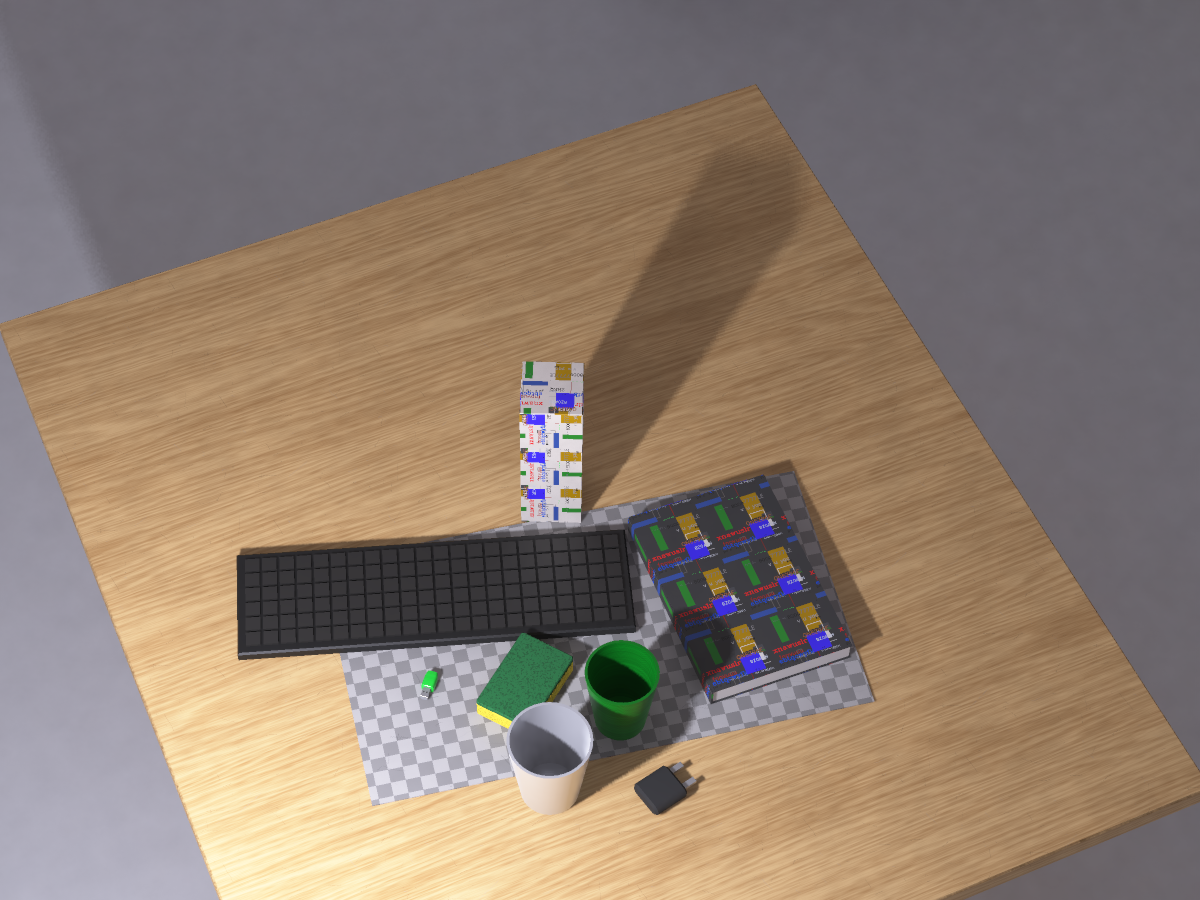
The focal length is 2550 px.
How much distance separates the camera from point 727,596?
2804 millimetres

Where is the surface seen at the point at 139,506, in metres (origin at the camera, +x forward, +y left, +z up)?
(2.893, 0.522, -0.064)

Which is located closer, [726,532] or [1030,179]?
[726,532]

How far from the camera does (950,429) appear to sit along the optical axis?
9.755 feet

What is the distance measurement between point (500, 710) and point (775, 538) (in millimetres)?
376

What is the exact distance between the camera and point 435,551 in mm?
2842

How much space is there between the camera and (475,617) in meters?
2.792

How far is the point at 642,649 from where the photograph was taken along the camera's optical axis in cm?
268.2

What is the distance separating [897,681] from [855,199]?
1.438 meters

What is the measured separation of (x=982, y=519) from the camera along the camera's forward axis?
2.901 meters

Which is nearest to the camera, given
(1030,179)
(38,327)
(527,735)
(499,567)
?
(527,735)

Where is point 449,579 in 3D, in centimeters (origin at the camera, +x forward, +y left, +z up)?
(282.0, 16.6, -14.3)

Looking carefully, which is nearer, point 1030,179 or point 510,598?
point 510,598

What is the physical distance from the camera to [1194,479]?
3.750 meters

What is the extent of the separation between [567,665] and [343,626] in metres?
0.250

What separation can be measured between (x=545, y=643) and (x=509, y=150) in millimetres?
1512

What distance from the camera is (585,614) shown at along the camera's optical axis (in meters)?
2.797
